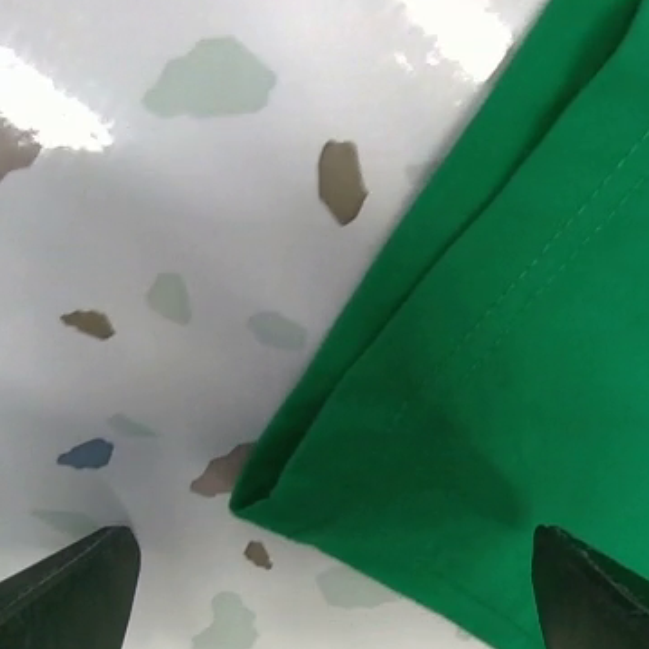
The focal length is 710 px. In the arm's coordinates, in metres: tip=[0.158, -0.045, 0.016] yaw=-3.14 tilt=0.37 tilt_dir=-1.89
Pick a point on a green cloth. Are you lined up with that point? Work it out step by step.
Green cloth: pixel (640, 328)
Spot straight below the gripper: (328, 526)
Gap right in the picture ~ 0.063 m
Gap up in the picture ~ 0.043 m
Picture right, in the arm's axes = (cos(yaw), sin(yaw)) = (cos(-3.14), sin(-3.14)) = (-1.000, -0.002)
Picture up, in the arm's axes = (-sin(yaw), cos(yaw)) = (0.002, -1.000)
Move = gap right * picture right + gap up * picture up = 0.063 * (-1.000, -0.002) + 0.043 * (0.002, -1.000) = (-0.063, -0.043) m
Goal = tip + move = (0.158, -0.045) + (-0.063, -0.043) = (0.095, -0.088) m
Distance to move = sqrt((-0.063)**2 + (-0.043)**2) = 0.076 m
Lined up (within 0.02 m)? 0.076 >= 0.02, so no
